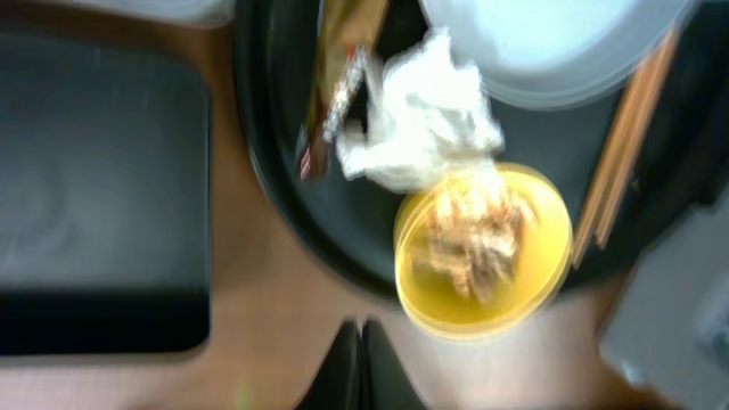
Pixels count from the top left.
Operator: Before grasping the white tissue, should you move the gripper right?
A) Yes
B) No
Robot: A
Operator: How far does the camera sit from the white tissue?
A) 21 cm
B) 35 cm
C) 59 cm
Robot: A
